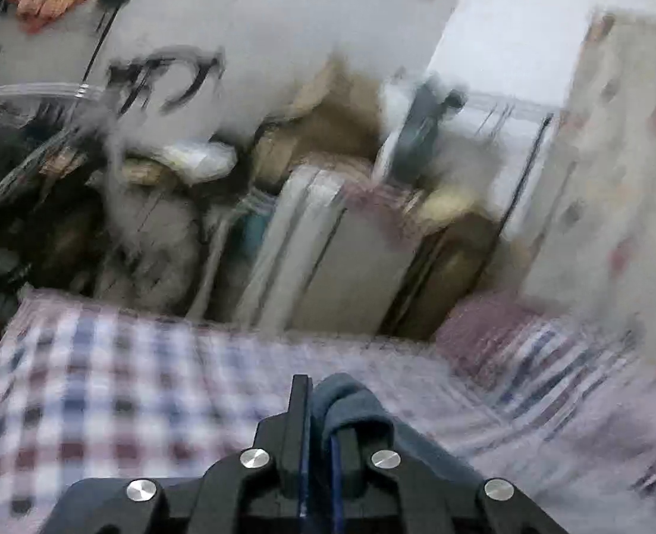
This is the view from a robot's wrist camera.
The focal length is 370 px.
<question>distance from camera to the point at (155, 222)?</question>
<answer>1.12 m</answer>
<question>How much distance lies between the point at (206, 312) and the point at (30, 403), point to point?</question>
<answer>1.10 m</answer>
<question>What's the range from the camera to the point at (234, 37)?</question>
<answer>1.38 m</answer>
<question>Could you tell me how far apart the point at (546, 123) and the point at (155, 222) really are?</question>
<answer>1.52 m</answer>
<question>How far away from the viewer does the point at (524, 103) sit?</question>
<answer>1.36 m</answer>
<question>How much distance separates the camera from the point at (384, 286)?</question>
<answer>1.19 m</answer>
